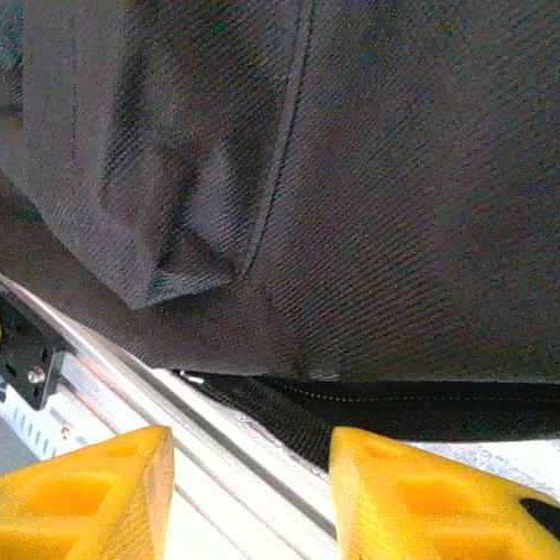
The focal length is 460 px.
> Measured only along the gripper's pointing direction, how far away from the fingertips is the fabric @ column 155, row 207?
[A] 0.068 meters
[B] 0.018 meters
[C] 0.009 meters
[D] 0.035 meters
D
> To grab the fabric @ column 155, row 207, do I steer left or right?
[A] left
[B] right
A
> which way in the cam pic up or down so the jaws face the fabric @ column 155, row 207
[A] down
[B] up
B
